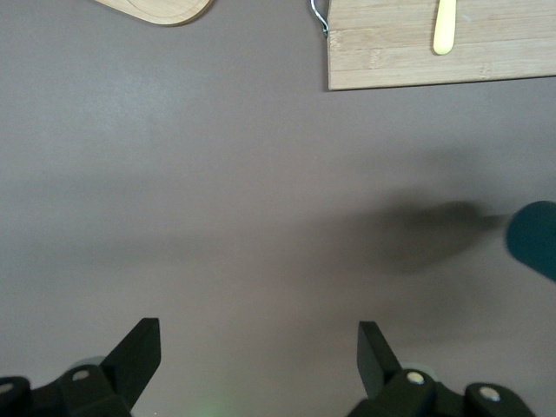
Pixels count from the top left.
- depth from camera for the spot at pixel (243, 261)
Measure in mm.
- The spot at pixel (243, 261) sits about 480 mm away.
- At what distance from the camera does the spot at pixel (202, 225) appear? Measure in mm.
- That's 467 mm.
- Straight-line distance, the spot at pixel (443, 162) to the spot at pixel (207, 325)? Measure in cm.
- Around 40.9 cm, point to point.
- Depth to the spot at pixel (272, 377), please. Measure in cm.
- Somewhere near 53.2 cm.
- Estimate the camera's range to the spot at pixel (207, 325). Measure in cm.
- Estimated at 50.9 cm.
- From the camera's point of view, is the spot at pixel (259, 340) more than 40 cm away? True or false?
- true
